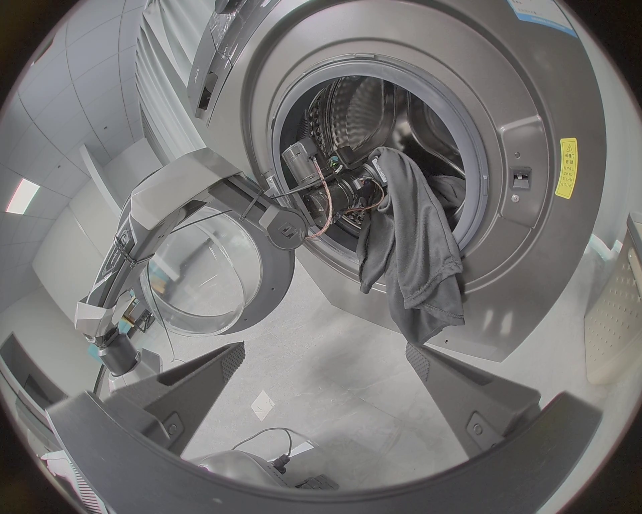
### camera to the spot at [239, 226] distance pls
13.4 inches

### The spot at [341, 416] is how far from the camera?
15.0 inches

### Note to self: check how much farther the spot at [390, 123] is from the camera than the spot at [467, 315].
3.8 inches

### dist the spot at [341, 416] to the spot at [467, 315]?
16.7 inches

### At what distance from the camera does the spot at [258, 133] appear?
10.0 inches

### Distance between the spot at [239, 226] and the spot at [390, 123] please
16.9 inches

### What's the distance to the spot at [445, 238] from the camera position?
7.8 inches

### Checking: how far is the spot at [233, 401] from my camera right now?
21.5 inches

